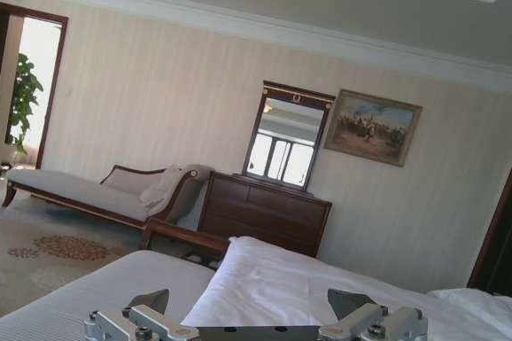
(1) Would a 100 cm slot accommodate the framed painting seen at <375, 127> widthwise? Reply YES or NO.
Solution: YES
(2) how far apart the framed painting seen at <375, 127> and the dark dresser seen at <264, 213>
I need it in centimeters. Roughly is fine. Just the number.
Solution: 144
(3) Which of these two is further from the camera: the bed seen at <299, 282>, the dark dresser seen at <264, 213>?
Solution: dark dresser
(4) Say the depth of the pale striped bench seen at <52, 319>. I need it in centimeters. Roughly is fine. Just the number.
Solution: 96
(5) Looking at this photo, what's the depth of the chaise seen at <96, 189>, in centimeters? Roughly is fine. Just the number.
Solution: 351
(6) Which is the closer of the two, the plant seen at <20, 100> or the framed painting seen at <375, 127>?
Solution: framed painting
